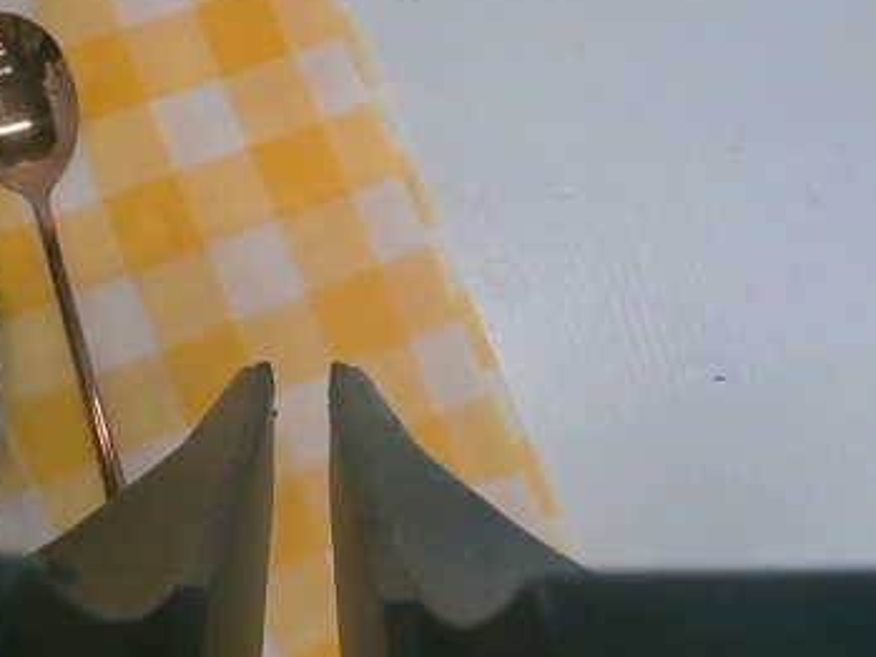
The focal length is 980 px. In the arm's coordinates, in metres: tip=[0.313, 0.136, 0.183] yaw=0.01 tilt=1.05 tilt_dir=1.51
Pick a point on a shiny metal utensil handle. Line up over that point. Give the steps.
Shiny metal utensil handle: at (66, 307)
Spot straight below the gripper: (237, 415)
Error right in the image ≈ -0.054 m
Error up in the image ≈ 0.034 m
Image right, in the arm's axes = (cos(yaw), sin(yaw)) = (cos(0.01), sin(0.01)) = (1.000, 0.010)
Image up, in the arm's axes = (-sin(yaw), cos(yaw)) = (-0.010, 1.000)
Move = error right × image right + error up × image up = -0.054 × (1.000, 0.010) + 0.034 × (-0.010, 1.000) = (-0.054, 0.033) m
Goal = tip + move = (0.313, 0.136) + (-0.054, 0.033) = (0.259, 0.169) m
Distance to move = √((-0.054)² + 0.033²) = 0.063 m
Lined up before moving (within 0.02 m)? 0.063 ≥ 0.02, so no
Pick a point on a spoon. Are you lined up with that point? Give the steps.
Spoon: at (6, 73)
Spot straight below the gripper: (237, 415)
Error right in the image ≈ -0.071 m
Error up in the image ≈ 0.099 m
Image right, in the arm's axes = (cos(yaw), sin(yaw)) = (cos(0.01), sin(0.01)) = (1.000, 0.010)
Image up, in the arm's axes = (-sin(yaw), cos(yaw)) = (-0.010, 1.000)
Move = error right × image right + error up × image up = -0.071 × (1.000, 0.010) + 0.099 × (-0.010, 1.000) = (-0.072, 0.098) m
Goal = tip + move = (0.313, 0.136) + (-0.072, 0.098) = (0.241, 0.234) m
Distance to move = √((-0.072)² + 0.098²) = 0.122 m
Lined up (within 0.02 m)? 0.122 ≥ 0.02, so no
